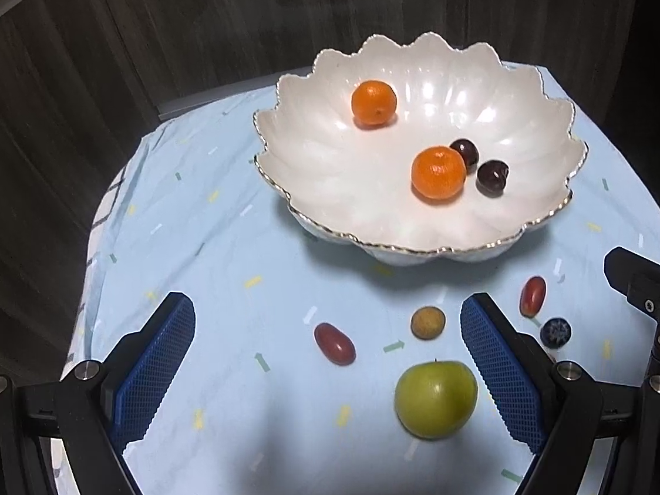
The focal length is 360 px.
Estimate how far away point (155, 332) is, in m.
0.08
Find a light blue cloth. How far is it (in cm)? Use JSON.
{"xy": [300, 460], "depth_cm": 18.2}
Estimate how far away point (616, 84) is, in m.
0.61
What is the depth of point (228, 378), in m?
0.23
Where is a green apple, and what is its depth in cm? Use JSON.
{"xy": [434, 398], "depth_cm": 16.4}
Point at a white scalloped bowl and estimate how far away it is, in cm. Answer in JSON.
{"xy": [343, 178], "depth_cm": 33.5}
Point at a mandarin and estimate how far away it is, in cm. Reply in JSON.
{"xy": [372, 99], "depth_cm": 35.0}
